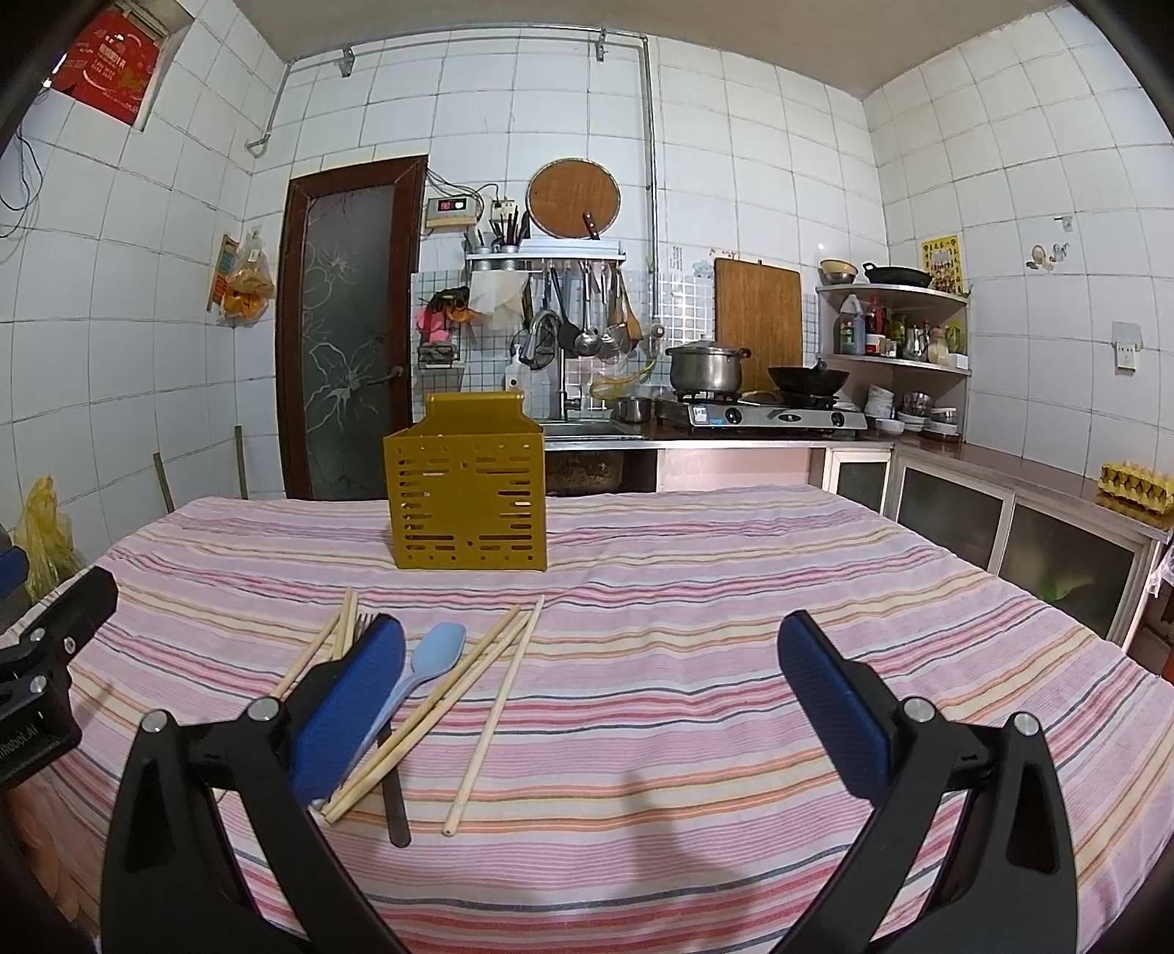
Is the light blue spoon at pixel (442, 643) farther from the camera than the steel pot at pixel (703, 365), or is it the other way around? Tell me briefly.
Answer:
Looks like the steel pot.
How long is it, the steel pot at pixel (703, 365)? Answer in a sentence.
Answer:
It's about 23.3 cm long.
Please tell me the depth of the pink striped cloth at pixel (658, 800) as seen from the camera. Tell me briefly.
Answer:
16.6 cm.
